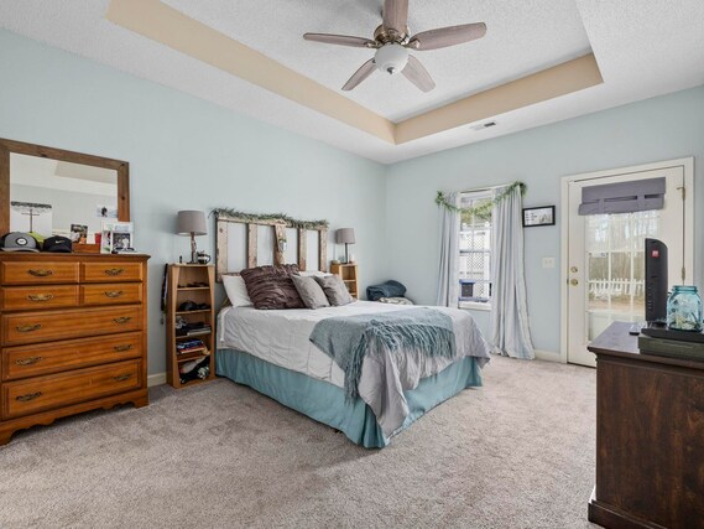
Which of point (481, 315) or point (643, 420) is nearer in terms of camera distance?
point (643, 420)

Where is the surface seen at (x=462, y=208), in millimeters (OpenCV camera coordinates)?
(1534, -774, 4830)

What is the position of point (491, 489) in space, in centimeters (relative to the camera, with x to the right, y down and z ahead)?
(70, 112, 173)

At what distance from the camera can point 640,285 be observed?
3.47 m

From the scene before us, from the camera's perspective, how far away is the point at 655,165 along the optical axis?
3338 millimetres

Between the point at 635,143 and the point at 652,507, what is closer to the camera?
the point at 652,507

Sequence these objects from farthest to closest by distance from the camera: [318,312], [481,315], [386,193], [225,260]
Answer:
1. [386,193]
2. [481,315]
3. [225,260]
4. [318,312]

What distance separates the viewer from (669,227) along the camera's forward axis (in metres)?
3.28

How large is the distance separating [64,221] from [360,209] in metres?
3.52

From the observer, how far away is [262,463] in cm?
197

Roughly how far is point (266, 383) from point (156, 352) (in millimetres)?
1192

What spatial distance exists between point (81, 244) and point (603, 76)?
4.57 meters

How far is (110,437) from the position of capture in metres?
2.27

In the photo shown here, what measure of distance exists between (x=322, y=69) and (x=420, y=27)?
1052 millimetres

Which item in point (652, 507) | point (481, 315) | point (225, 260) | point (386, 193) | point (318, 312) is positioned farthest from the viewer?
point (386, 193)

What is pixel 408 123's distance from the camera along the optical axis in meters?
4.66

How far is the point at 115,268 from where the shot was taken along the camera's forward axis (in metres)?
2.64

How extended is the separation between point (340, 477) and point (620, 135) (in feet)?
13.5

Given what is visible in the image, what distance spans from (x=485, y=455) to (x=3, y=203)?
12.0 feet

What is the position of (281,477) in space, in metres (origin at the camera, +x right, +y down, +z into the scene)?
(-0.37, 1.12, 1.84)

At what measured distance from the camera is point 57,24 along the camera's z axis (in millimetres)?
2484

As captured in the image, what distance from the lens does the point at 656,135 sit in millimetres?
3355

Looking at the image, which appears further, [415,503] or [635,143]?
[635,143]
